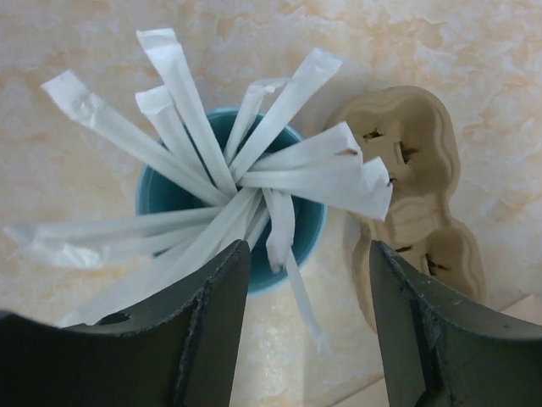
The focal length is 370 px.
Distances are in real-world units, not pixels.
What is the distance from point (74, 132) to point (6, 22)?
0.111m

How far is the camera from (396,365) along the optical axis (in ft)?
0.336

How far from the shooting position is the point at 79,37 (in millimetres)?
350

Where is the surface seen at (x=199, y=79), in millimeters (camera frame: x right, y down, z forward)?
(-66, -117, 352)

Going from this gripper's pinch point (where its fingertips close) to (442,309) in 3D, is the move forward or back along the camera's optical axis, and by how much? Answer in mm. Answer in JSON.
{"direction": "back", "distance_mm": 71}

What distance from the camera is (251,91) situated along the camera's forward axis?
0.176 meters

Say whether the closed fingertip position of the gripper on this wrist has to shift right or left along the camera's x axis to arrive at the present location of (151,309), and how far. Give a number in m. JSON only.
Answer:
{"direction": "left", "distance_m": 0.042}

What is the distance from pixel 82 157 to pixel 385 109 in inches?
10.87

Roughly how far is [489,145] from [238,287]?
0.339 metres

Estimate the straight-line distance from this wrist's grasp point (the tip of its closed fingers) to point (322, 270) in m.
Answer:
0.222

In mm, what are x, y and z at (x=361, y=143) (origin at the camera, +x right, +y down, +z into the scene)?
(82, -54, 324)

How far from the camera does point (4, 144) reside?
35.5 centimetres

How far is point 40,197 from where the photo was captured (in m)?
0.357

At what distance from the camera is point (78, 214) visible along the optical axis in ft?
1.174

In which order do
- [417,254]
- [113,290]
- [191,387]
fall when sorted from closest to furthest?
1. [191,387]
2. [113,290]
3. [417,254]

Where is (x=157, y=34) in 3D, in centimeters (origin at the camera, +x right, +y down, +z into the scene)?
(-4.4, -6.7, 14.9)

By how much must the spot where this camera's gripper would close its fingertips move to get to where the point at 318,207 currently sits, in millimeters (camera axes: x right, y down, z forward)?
(12, -17, 57)

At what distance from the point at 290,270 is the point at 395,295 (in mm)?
101

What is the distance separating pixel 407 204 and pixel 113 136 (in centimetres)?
21.8

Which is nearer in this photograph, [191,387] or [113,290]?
[191,387]

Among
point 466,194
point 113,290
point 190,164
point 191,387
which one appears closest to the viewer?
point 191,387

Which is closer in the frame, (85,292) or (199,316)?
(199,316)

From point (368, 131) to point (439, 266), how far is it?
0.457 ft

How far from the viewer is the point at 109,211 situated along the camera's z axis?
358mm

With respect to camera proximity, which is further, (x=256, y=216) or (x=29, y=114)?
(x=29, y=114)

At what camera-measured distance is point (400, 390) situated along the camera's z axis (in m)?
0.099

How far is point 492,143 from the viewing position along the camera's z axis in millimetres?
356
